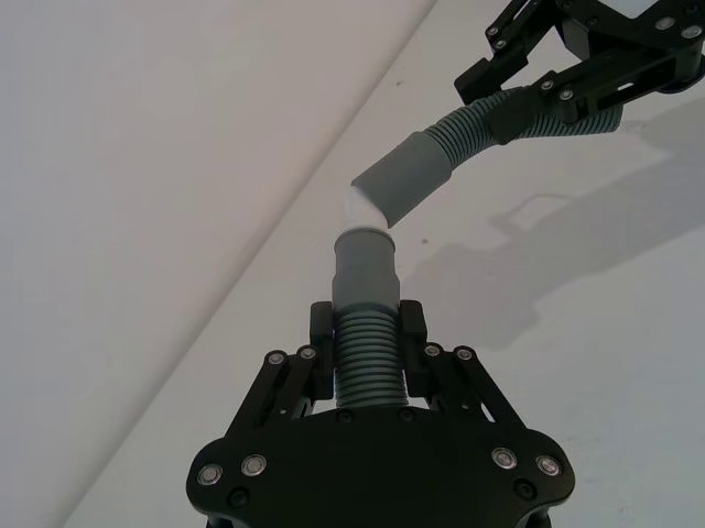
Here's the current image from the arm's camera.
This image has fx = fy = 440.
[request] Report the depth value at the wider cuff at (x=407, y=177). Report lengths in centimetres. Answer in JSON.
[reply] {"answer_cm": 16.9}
[request] Report the depth value at the surface at (x=145, y=507). Report lengths in centimetres. Answer in JSON.
[reply] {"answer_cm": 24.6}
[request] Report the depth value at the surface at (x=142, y=188). Report lengths in centimetres. Answer in JSON.
[reply] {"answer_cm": 31.6}
[request] Report the depth value at the surface at (x=131, y=330). Report lengths in centimetres. Answer in JSON.
[reply] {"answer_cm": 32.2}
[request] Report the depth value at the surface at (x=203, y=100). Report lengths in centimetres. Answer in JSON.
[reply] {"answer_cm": 34.9}
[request] Report the depth value at the surface at (x=437, y=493). Report lengths in centimetres. Answer in JSON.
[reply] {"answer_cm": 8.4}
[request] Camera distance of the surface at (x=290, y=407) (centimetres)? Answer in JSON.
[reply] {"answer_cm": 11.3}
